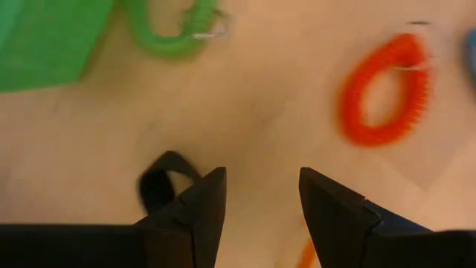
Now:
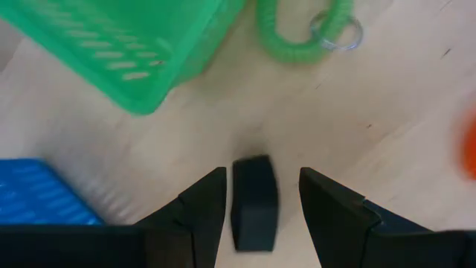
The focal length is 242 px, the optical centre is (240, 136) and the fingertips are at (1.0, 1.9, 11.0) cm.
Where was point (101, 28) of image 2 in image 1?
out of view
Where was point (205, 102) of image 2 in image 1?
[94, 105]
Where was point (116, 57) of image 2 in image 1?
out of view
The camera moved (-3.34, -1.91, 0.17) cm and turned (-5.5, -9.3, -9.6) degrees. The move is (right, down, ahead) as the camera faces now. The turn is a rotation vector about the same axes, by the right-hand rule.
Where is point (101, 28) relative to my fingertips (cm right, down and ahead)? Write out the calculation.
Match in image 1: out of view, so can't triangulate
Depth by eye ~ 11.2 cm
Right of the camera = (x - centre x) * depth / focal length = (101 - 240) * 11.2 / 242 = -6.4 cm
Down from the camera = (y - centre y) * depth / focal length = (28 - 136) * 11.2 / 242 = -5.0 cm
From the fingertips = (right, down, depth) - fingertips = (-6.4, -5.0, 11.2) - (1.0, 1.9, 11.0) = (-7.4, -6.9, 0.2) cm
Between the fingers? no
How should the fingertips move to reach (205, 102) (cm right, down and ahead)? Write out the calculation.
Match in image 1: (94, 105)
Lens distortion: small
Corrected for the turn = (94, 105) rotated by (5.5, 9.3, 9.6) degrees = (149, 65)
Parallax in x = 149 - 205 = -56 px
Pixels from centre = 149 - 240 = -91 px
Depth = (focal length * move right - pixels from centre * move ahead) / parallax = (242 * (-3.34) - (-91) * 0.17) / (-56) = (-808.28 - (-15.47)) / (-56) = -792.81 / (-56) = 14.2 cm
Right of the camera = (x - centre x) * depth / focal length = (205 - 240) * 14.2 / 242 = -2.1 cm
Down from the camera = (y - centre y) * depth / focal length = (102 - 136) * 14.2 / 242 = -2.0 cm
From the fingertips = (right, down, depth) - fingertips = (-2.1, -2.0, 14.2) - (1.0, 1.9, 11.0) = (-3.1, -3.9, 3.2) cm
Between the fingers? no
